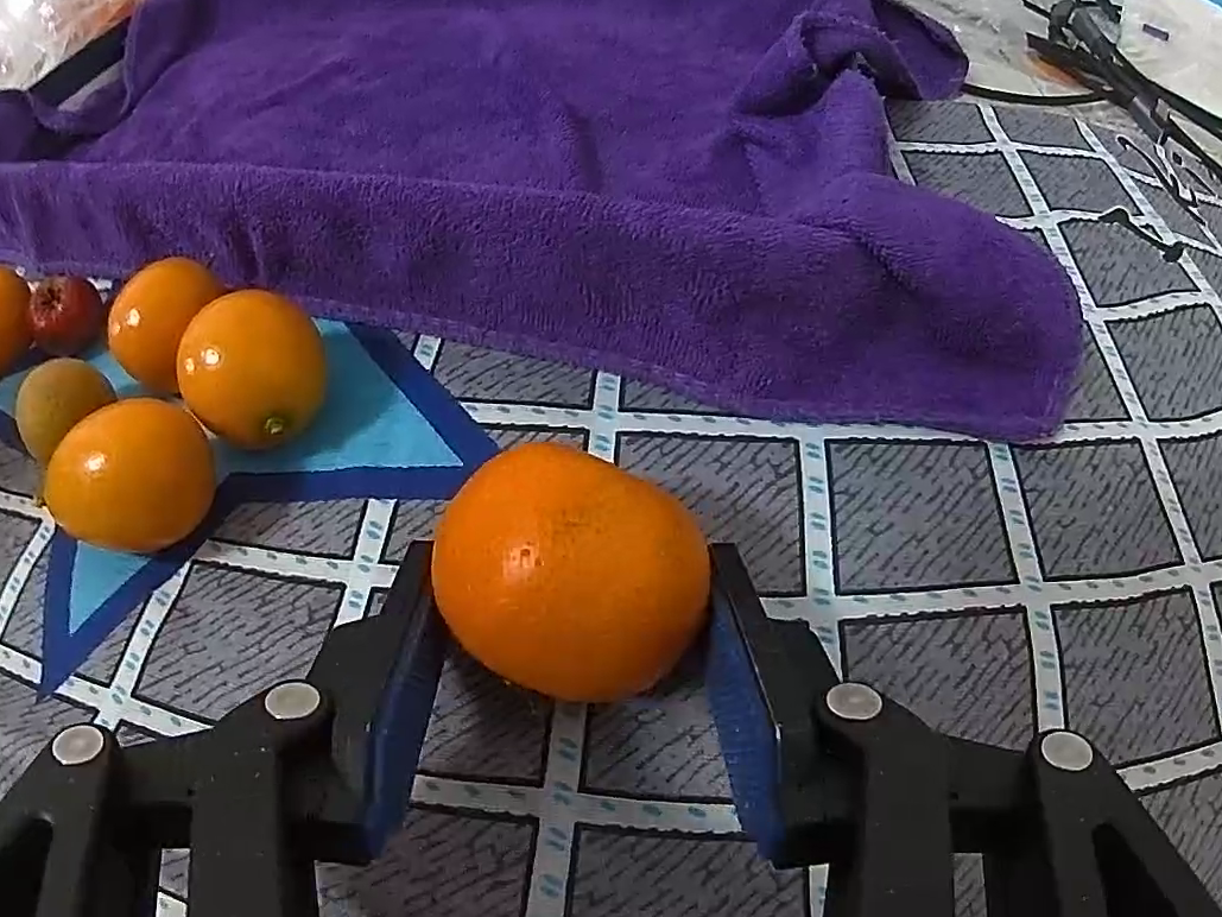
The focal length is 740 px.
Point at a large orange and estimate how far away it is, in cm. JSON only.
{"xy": [568, 567], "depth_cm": 9.4}
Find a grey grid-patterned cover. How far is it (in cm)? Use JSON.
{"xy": [970, 567], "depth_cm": 11.9}
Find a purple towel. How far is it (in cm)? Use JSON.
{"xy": [594, 149], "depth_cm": 20.8}
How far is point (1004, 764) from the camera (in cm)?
6.4
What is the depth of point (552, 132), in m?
0.213
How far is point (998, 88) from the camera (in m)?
0.243
